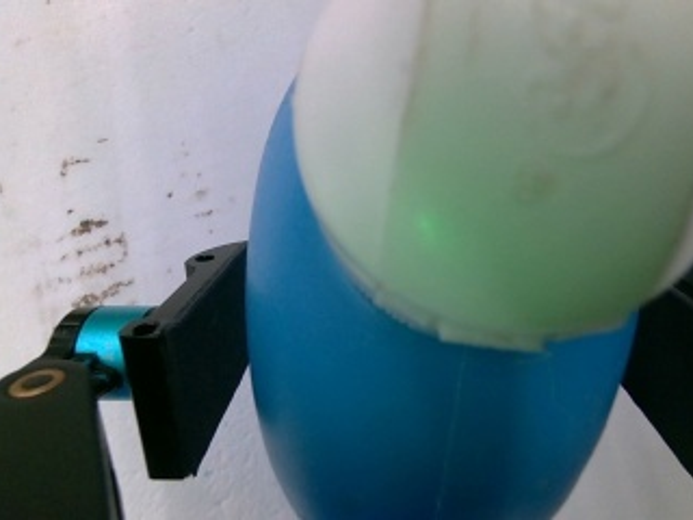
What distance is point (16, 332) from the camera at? I'd estimate 22.3 cm.
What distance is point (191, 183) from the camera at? I'd estimate 23.4 cm.
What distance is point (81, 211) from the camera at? I'd estimate 23.3 cm.
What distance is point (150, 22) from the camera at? I'd estimate 25.2 cm.
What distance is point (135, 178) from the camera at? I'd estimate 23.6 cm.
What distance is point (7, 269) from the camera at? I'd estimate 22.9 cm.
